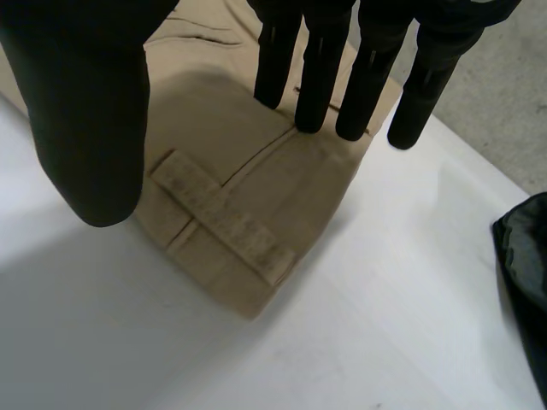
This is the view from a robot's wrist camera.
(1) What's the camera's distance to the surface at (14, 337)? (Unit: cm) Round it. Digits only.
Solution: 9
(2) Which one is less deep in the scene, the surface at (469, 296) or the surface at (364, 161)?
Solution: surface at (469, 296)
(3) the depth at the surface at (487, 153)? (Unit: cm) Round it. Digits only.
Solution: 58
